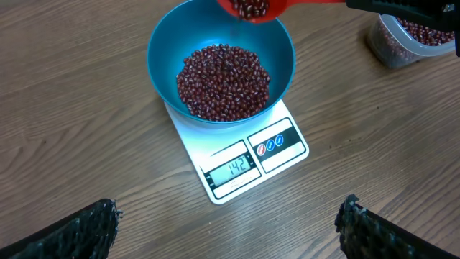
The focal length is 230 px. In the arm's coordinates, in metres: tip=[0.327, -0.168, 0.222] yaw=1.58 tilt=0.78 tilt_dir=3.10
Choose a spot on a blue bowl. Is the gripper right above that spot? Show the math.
Blue bowl: pixel (197, 25)
Where the gripper would land: (219, 210)
Gap right in the picture: about -0.038 m
Gap up in the picture: about 0.234 m
Picture right, in the arm's axes = (cos(yaw), sin(yaw)) = (cos(1.58), sin(1.58)) = (-0.009, 1.000)
Picture up, in the arm's axes = (-sin(yaw), cos(yaw)) = (-1.000, -0.009)
Move = gap right * picture right + gap up * picture up = -0.038 * (-0.009, 1.000) + 0.234 * (-1.000, -0.009) = (-0.234, -0.040) m
New position = tip + move = (0.327, -0.168) + (-0.234, -0.040) = (0.093, -0.208) m
Distance to move = sqrt((-0.234)^2 + (-0.040)^2) = 0.237 m
Lined up (within 0.02 m)? 0.237 >= 0.02, so no
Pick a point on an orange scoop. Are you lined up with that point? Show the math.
Orange scoop: pixel (274, 11)
Where the gripper would land: (219, 210)
Gap right in the picture: about 0.041 m
Gap up in the picture: about 0.166 m
Picture right, in the arm's axes = (cos(yaw), sin(yaw)) = (cos(1.58), sin(1.58)) = (-0.009, 1.000)
Picture up, in the arm's axes = (-sin(yaw), cos(yaw)) = (-1.000, -0.009)
Move = gap right * picture right + gap up * picture up = 0.041 * (-0.009, 1.000) + 0.166 * (-1.000, -0.009) = (-0.166, 0.040) m
New position = tip + move = (0.327, -0.168) + (-0.166, 0.040) = (0.161, -0.128) m
Distance to move = sqrt((-0.166)^2 + 0.040^2) = 0.171 m
Lined up (within 0.02 m)? 0.171 >= 0.02, so no
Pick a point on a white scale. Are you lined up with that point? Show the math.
White scale: pixel (240, 154)
Where the gripper would land: (219, 210)
Gap right in the picture: about 0.026 m
Gap up in the picture: about 0.072 m
Picture right, in the arm's axes = (cos(yaw), sin(yaw)) = (cos(1.58), sin(1.58)) = (-0.009, 1.000)
Picture up, in the arm's axes = (-sin(yaw), cos(yaw)) = (-1.000, -0.009)
Move = gap right * picture right + gap up * picture up = 0.026 * (-0.009, 1.000) + 0.072 * (-1.000, -0.009) = (-0.072, 0.025) m
New position = tip + move = (0.327, -0.168) + (-0.072, 0.025) = (0.255, -0.143) m
Distance to move = sqrt((-0.072)^2 + 0.025^2) = 0.076 m
Lined up (within 0.02 m)? 0.076 >= 0.02, so no
